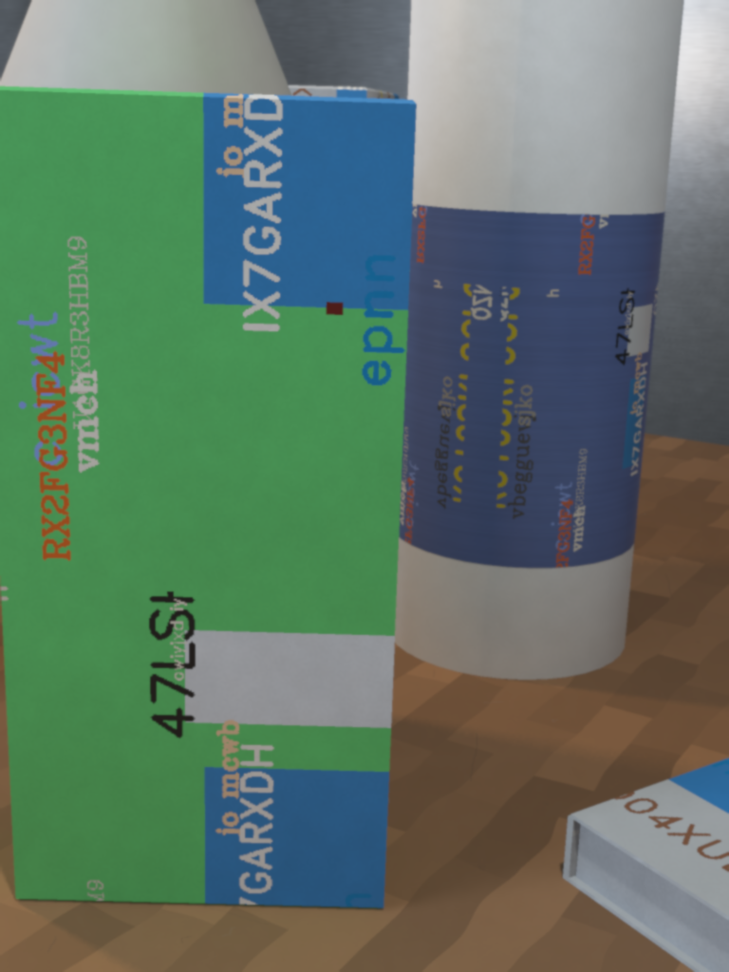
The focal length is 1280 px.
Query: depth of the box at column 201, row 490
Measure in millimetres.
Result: 274 mm
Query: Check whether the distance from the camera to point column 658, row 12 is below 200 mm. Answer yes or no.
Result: No
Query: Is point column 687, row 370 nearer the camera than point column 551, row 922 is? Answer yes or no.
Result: No
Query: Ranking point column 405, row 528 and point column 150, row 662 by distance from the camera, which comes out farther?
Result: Point column 405, row 528
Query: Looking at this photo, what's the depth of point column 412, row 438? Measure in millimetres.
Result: 434 mm
